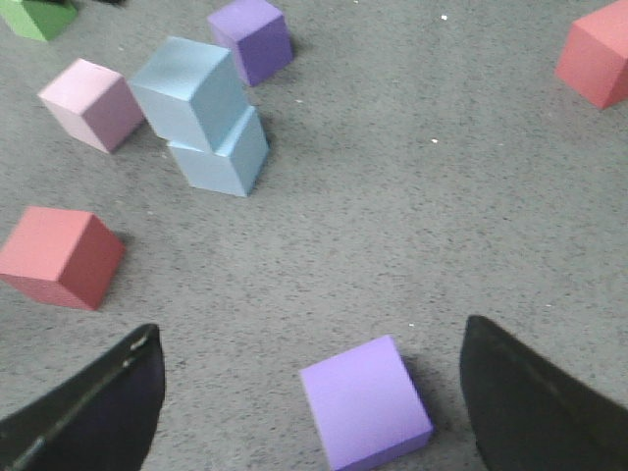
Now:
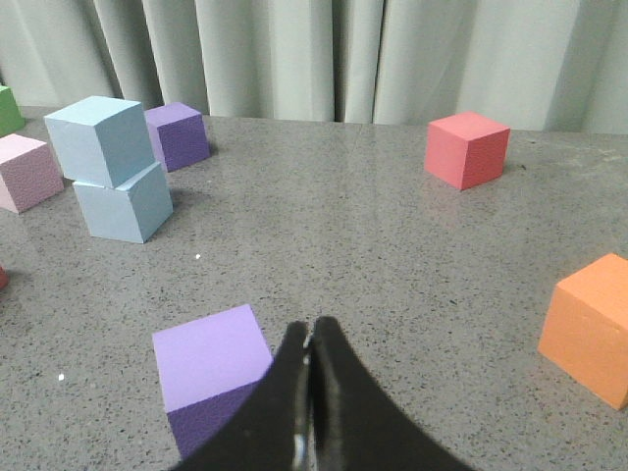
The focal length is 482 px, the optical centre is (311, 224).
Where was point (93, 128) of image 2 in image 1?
[188, 102]
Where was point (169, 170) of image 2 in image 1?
[251, 84]
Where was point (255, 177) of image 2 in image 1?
[349, 92]
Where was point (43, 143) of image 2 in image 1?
[119, 75]
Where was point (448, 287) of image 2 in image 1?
[585, 261]
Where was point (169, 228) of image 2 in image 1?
[268, 174]
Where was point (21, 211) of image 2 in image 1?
[110, 151]
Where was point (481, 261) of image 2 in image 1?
[624, 225]
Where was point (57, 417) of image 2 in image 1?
[214, 409]
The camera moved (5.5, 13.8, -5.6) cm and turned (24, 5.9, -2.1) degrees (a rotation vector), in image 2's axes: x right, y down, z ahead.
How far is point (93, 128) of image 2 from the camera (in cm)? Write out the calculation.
Same point in image 1: (188, 102)
Lens distortion: small
Corrected for the turn = (188, 102) rotated by (-24, -5.9, 2.1) degrees = (137, 301)
Parallax in y = 301 - 128 = 173 px
Pixels from centre = 301 - 224 = 77 px
Depth = (focal length * move down - pixels from centre * move ahead) / parallax = (482 * 13.8 - 77 * (-5.6)) / 173 = (6651.6 - (-431.2)) / 173 = 7082.8 / 173 = 40.9 cm
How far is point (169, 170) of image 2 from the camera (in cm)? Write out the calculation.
Same point in image 1: (251, 84)
Lens distortion: small
Corrected for the turn = (251, 84) rotated by (-24, -5.9, 2.1) degrees = (203, 287)
Parallax in y = 287 - 170 = 117 px
Pixels from centre = 287 - 224 = 63 px
Depth = (focal length * move down - pixels from centre * move ahead) / parallax = (482 * 13.8 - 63 * (-5.6)) / 117 = (6651.6 - (-352.8)) / 117 = 7004.4 / 117 = 59.9 cm
